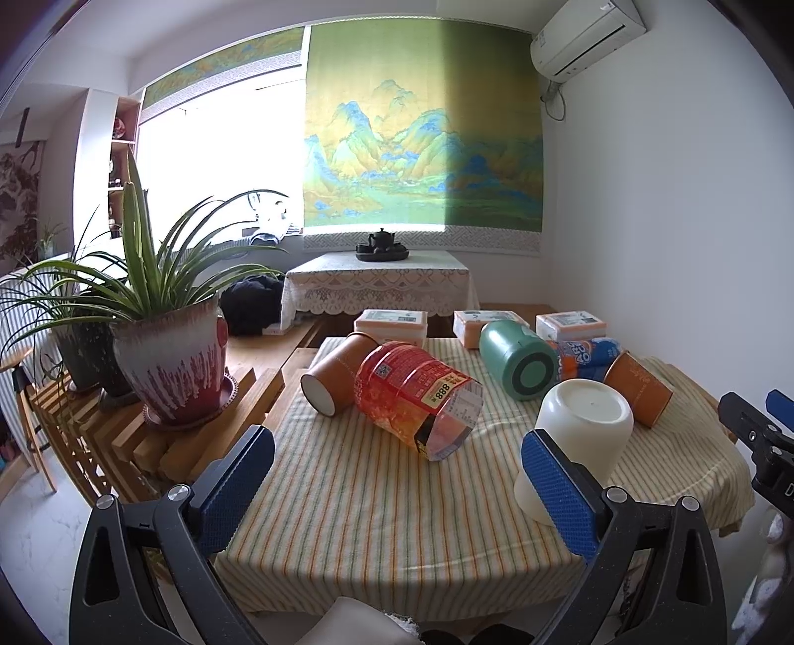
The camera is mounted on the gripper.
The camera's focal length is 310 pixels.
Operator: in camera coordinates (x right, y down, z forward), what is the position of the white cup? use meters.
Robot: (0.116, 0.050, 0.155)
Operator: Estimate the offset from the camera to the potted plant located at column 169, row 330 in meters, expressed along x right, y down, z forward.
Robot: (-0.233, -0.007, 0.246)
